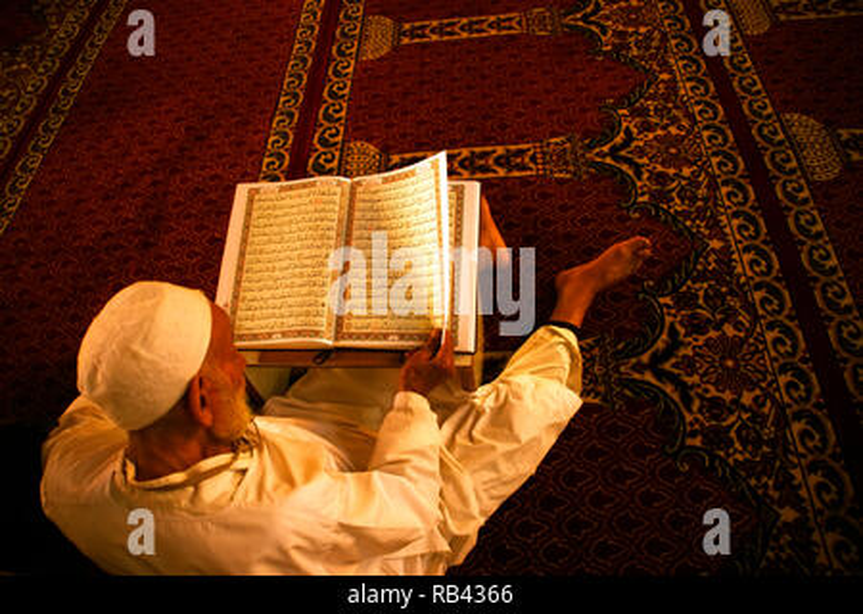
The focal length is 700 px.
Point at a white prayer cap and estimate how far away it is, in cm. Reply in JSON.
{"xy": [144, 352], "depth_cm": 95.1}
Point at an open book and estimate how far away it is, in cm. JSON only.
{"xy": [353, 259], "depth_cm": 127.9}
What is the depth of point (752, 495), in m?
1.455
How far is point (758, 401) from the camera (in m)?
1.561
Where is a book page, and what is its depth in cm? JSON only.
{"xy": [399, 258], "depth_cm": 125.5}
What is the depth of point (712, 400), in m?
1.582
